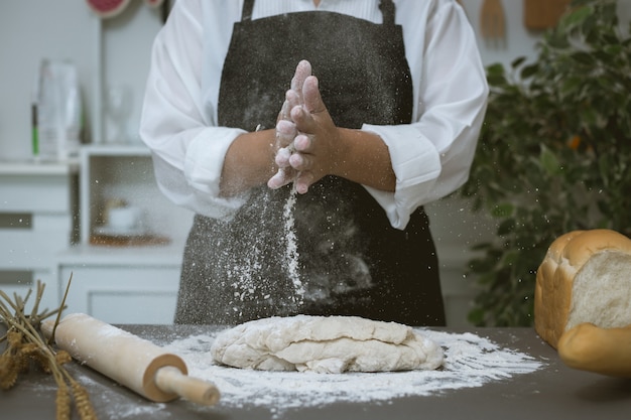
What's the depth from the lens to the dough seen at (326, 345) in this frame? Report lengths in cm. The dough seen at (326, 345) sits about 146.2 centimetres away.
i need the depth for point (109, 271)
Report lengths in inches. About 74.5 inches.
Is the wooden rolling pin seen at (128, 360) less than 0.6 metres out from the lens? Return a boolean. False
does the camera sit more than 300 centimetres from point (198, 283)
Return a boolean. False
